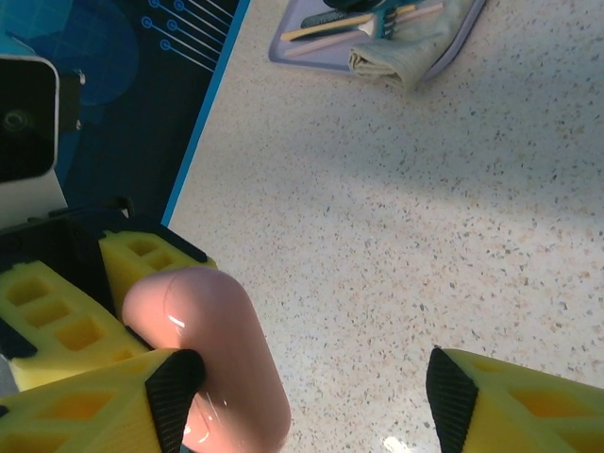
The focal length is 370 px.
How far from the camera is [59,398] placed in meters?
0.07

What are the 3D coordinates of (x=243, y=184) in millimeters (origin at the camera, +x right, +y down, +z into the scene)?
(-81, -61, 497)

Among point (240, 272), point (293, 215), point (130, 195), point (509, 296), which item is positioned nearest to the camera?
point (509, 296)

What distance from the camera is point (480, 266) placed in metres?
0.23

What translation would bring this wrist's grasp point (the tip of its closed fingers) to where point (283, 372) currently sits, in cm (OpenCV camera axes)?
(-2.0, 9.9, 25.3)

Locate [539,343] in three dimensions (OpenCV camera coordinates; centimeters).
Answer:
(12.9, 6.2, 20.0)

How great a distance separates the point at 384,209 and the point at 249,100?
332mm

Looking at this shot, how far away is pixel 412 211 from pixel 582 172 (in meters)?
0.11

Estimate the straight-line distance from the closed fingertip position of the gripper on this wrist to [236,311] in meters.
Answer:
0.02

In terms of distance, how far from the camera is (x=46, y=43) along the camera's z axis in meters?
0.57

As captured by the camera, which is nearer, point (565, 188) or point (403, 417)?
point (565, 188)

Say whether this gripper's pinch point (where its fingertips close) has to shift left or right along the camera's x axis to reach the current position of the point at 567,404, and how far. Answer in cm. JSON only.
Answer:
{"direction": "right", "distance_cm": 4.5}

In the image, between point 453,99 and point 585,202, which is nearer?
point 585,202

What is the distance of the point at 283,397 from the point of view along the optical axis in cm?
10.3

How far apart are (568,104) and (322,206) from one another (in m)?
0.21

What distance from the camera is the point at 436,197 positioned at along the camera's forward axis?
270 mm

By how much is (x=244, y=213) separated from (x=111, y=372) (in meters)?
0.40

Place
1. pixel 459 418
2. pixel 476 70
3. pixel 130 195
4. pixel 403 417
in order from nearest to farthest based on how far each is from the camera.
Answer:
pixel 459 418
pixel 403 417
pixel 476 70
pixel 130 195

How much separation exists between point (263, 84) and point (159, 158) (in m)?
0.29

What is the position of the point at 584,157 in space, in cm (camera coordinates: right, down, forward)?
(15.8, -4.1, 20.5)

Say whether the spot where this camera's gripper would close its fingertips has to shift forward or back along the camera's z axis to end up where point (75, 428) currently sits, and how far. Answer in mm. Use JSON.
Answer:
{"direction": "back", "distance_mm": 36}

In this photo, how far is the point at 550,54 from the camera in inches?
9.19

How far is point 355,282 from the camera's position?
30.8 cm

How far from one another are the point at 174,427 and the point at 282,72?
0.48 m

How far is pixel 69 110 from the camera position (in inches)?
5.38

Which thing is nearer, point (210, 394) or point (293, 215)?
point (210, 394)

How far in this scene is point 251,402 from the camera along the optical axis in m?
0.10
